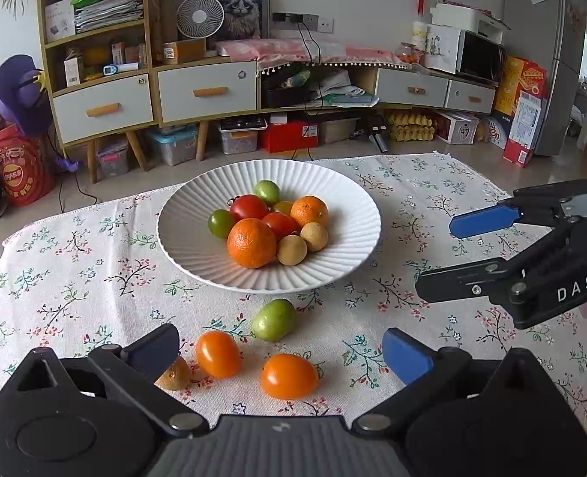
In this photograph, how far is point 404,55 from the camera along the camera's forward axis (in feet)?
4.404

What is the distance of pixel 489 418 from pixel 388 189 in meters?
0.405

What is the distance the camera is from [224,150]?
48.79 inches

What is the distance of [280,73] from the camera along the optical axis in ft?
3.525

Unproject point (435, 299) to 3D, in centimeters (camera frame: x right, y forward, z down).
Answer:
(7.4, 15.3, 3.1)

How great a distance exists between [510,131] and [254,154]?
5.194 feet

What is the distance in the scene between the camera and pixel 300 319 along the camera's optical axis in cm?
24.8

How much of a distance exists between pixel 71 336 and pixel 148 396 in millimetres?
216

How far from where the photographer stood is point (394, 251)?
322 millimetres

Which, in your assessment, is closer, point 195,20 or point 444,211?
point 444,211

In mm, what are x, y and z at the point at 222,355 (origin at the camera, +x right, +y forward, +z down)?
(-46, 195, 76)

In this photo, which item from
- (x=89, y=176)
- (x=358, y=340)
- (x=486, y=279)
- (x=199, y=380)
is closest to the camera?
(x=486, y=279)

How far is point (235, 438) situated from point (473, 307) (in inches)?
11.15

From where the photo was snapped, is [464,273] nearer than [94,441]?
No

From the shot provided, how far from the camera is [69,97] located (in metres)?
0.803

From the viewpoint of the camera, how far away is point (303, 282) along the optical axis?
0.230 meters

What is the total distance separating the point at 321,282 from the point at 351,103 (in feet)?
3.864

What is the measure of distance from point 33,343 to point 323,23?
156.7cm

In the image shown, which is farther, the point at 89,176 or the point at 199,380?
the point at 89,176

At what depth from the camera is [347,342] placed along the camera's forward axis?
9.13 inches

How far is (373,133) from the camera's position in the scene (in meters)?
1.345

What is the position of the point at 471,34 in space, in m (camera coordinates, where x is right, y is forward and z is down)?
(0.904, 1.183, -1.042)

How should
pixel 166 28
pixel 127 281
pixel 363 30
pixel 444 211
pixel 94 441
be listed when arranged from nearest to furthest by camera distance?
pixel 94 441 → pixel 127 281 → pixel 444 211 → pixel 166 28 → pixel 363 30
